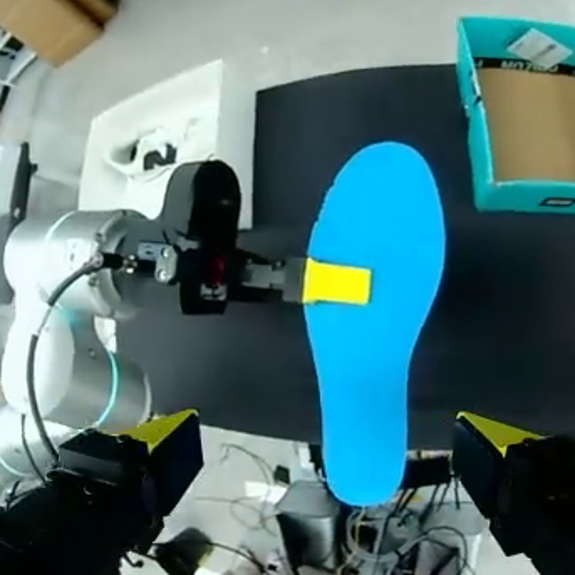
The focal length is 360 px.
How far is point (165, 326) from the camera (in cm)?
71.8
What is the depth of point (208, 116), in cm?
61.6
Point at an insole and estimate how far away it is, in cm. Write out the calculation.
Position in the image: (381, 225)
Endpoints: (306, 318), (422, 328)
Apparent span = sqrt((422 - 306)^2 + (328 - 318)^2) = 116 px
Real span ≈ 7.4 cm
Distance from the camera = focal length * real span / apparent span = 360 * 7.4 / 116 = 23.0 cm
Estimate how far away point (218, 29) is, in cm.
160.8
